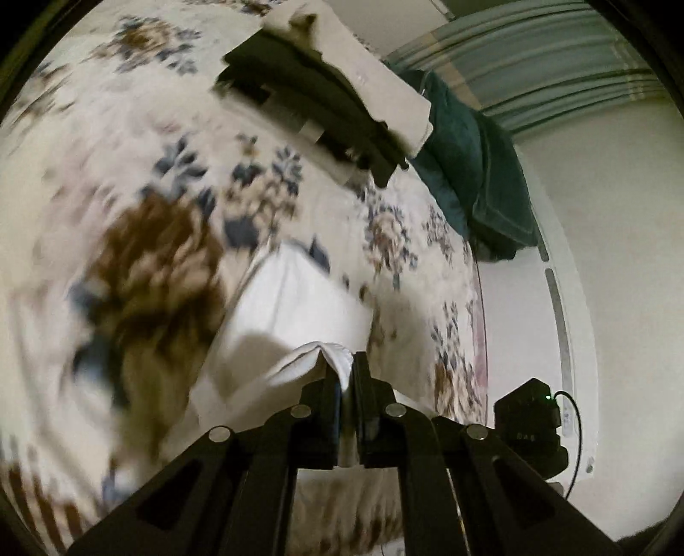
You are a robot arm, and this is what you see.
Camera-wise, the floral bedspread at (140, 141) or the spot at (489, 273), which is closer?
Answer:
the floral bedspread at (140, 141)
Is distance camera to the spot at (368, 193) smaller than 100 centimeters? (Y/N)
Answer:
Y
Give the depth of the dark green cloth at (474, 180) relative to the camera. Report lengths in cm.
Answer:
about 76.8 centimeters
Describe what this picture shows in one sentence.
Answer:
A black two-fingered gripper holds a white cloth above a flower-patterned bedspread, with a stack of folded dark and cream fabric and some teal cloth further back.
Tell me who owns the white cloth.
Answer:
I can't tell from the photo who owns the white cloth.
